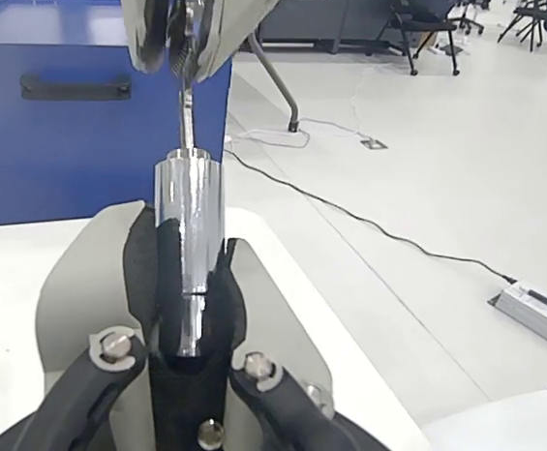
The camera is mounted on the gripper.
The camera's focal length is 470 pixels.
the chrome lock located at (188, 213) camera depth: 11 cm.
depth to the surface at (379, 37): 461 cm.
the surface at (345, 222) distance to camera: 197 cm.
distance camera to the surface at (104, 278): 9 cm.
